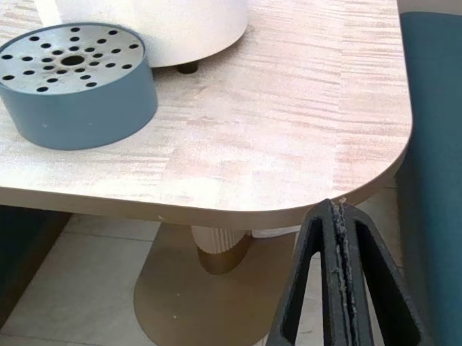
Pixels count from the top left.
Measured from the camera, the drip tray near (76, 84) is 33.0 centimeters away.
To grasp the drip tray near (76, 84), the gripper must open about 11.4 centimeters.
